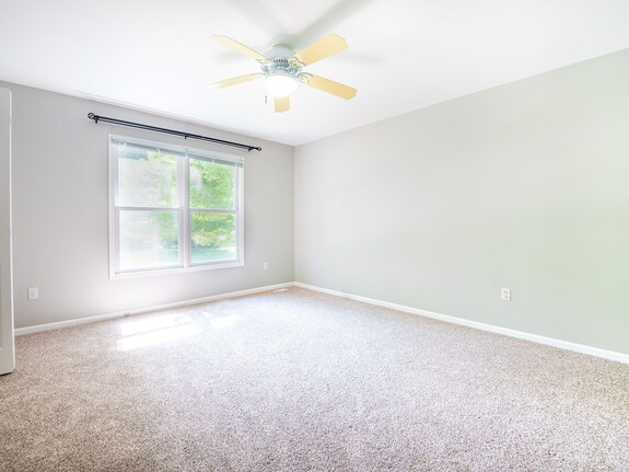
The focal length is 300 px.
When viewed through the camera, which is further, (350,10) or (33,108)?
(33,108)

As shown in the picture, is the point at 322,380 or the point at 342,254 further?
the point at 342,254

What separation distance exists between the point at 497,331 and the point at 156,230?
4048 mm

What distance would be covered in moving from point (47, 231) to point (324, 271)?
336 cm

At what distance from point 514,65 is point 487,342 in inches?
97.1

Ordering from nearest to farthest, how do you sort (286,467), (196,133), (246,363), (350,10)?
(286,467) < (350,10) < (246,363) < (196,133)

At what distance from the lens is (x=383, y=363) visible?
2323 millimetres

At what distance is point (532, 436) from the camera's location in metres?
1.48

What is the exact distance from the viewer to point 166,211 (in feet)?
12.7

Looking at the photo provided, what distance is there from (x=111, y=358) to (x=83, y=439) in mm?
1041

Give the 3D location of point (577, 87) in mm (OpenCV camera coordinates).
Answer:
(2233, -1264, 2427)

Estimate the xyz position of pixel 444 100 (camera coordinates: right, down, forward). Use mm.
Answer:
(1441, -1497, 3206)

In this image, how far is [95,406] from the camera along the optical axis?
1.80m

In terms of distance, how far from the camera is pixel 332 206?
15.0 feet

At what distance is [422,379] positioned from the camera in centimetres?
206

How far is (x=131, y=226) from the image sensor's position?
3.62 metres

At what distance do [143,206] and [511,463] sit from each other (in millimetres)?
4045

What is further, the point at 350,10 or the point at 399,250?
the point at 399,250

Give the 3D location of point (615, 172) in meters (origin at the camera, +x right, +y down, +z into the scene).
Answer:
(2.40, -0.51, 2.27)

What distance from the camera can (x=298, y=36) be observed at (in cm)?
216

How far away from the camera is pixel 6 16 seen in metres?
2.05

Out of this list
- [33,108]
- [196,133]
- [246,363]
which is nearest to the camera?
[246,363]

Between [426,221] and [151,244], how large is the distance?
3.38 metres
